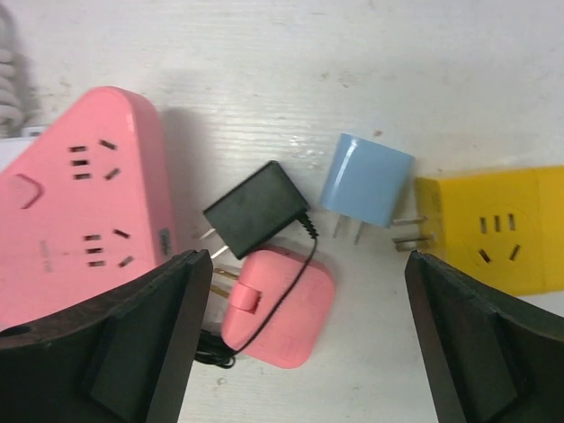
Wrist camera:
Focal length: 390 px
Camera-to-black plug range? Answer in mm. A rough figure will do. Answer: 215
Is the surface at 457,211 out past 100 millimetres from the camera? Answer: Yes
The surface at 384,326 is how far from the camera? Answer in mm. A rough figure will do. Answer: 240
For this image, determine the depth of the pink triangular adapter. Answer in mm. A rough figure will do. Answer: 191
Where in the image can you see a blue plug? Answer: 367,181
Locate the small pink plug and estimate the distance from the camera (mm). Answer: 282,305, 228 millimetres
